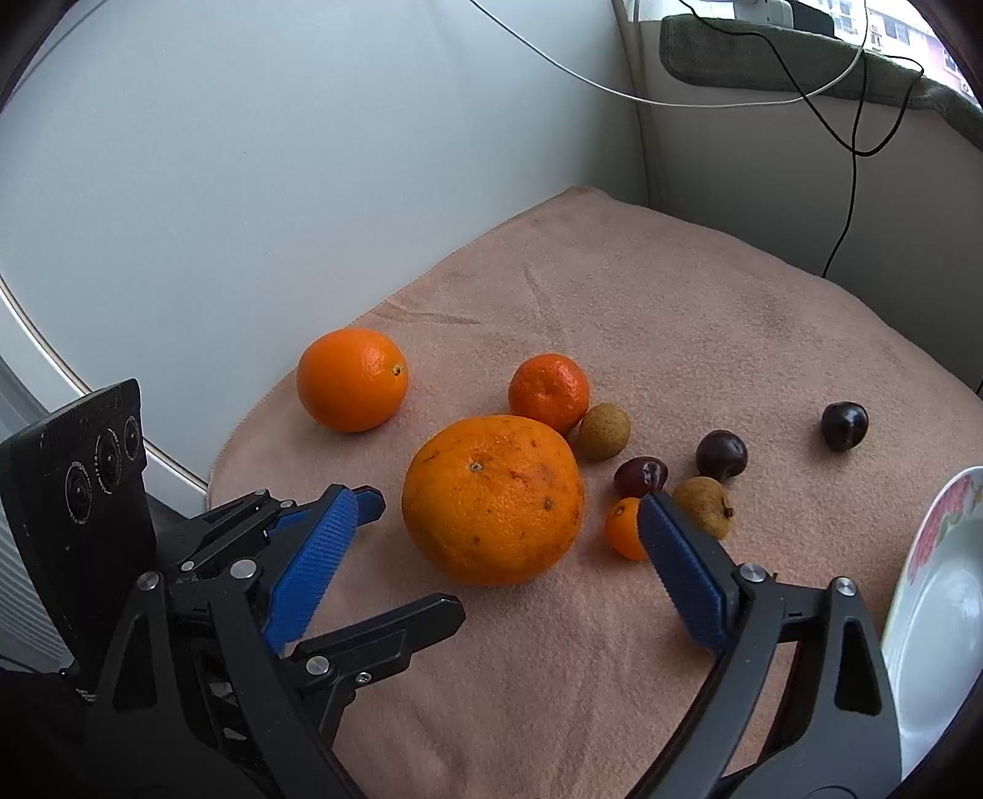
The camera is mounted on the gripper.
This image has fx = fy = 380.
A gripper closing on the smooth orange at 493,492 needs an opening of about 7.0 cm.
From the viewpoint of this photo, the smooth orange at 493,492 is 12.7 cm away.
